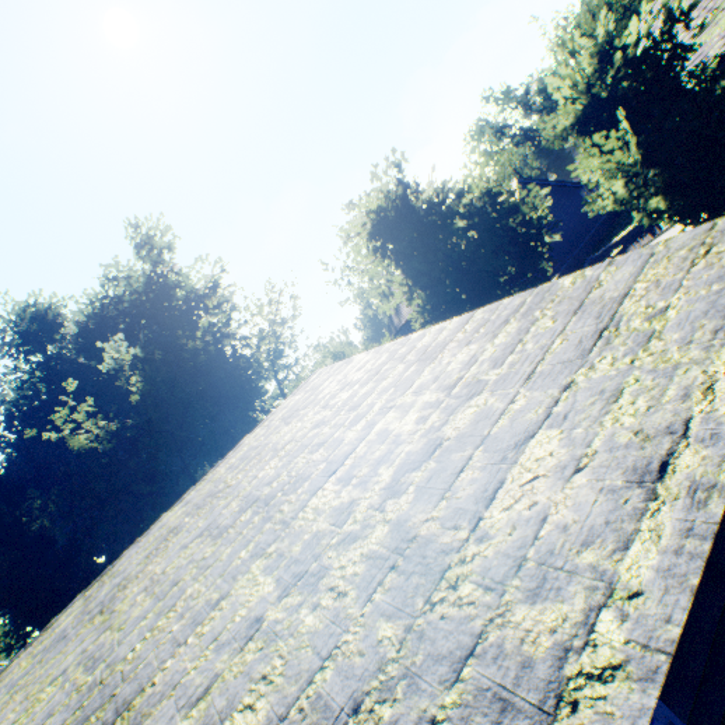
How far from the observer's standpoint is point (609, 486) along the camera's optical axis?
6.64ft

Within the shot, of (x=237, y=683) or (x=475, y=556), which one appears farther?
(x=237, y=683)

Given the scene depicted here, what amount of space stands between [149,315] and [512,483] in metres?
47.4

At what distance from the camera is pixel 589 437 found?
237 cm

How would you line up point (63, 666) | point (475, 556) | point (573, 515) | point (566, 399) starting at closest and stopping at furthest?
point (573, 515), point (475, 556), point (566, 399), point (63, 666)

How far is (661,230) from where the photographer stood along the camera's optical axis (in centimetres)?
2155

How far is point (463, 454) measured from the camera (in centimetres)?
301

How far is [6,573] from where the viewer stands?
29.6 meters

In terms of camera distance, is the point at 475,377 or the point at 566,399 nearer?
the point at 566,399

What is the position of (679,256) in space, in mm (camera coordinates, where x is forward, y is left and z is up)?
(3398, -2272, 753)

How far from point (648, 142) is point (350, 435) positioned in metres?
7.17

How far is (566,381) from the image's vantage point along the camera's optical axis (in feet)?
9.72

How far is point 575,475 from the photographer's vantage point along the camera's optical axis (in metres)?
2.21

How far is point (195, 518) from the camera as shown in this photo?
5.99m

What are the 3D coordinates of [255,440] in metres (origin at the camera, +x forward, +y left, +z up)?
(7.66, 1.88, -1.36)

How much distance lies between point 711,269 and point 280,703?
3566mm

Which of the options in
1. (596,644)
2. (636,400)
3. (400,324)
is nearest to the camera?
(596,644)

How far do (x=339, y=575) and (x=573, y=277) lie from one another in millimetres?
3437

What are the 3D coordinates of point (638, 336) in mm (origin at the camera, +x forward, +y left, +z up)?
(2869, -1693, 153)

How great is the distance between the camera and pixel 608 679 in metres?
1.39

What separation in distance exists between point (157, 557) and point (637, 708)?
5.76m

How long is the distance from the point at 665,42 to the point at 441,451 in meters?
8.71

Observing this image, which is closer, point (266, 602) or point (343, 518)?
point (266, 602)
